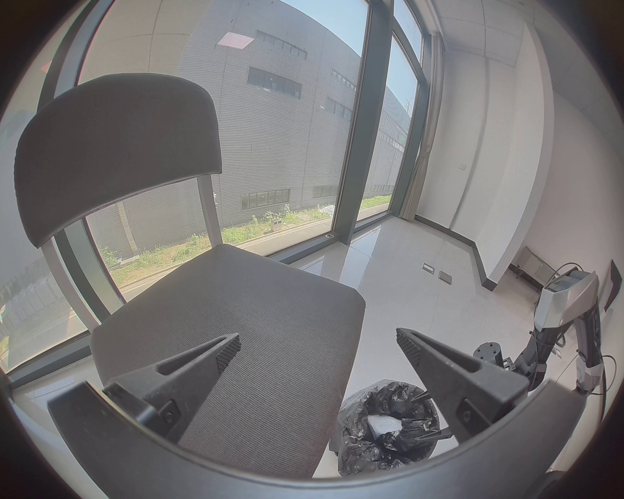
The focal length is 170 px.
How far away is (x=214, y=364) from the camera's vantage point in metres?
0.066

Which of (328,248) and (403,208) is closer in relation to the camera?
(328,248)

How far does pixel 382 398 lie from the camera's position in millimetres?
295

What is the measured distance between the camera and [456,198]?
195.0 cm

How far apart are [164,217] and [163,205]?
4.6cm

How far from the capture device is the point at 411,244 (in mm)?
1626

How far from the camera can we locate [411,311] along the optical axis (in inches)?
33.31

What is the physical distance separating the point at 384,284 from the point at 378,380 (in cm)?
61.0

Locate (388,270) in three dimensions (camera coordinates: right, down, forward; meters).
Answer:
(0.551, 0.146, 1.164)

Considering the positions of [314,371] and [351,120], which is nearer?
[314,371]

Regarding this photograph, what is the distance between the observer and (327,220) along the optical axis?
1334 millimetres

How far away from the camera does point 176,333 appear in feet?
0.582

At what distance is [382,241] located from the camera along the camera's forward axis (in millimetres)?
1569

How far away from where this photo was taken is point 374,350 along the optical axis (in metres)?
0.640

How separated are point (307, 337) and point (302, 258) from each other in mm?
935

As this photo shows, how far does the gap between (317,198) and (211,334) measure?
3.465ft

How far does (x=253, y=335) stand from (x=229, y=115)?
0.734 metres

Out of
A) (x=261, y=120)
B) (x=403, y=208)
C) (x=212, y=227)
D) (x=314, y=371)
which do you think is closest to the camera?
(x=314, y=371)

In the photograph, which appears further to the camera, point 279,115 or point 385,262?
point 385,262

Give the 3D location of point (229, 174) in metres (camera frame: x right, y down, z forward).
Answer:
(-0.348, -0.318, 0.622)

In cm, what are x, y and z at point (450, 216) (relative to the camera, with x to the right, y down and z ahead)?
(209.6, -51.7, 209.7)

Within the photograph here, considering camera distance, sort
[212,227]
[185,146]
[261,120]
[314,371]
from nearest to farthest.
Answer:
[314,371], [185,146], [212,227], [261,120]

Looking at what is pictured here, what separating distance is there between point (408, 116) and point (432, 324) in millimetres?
2342
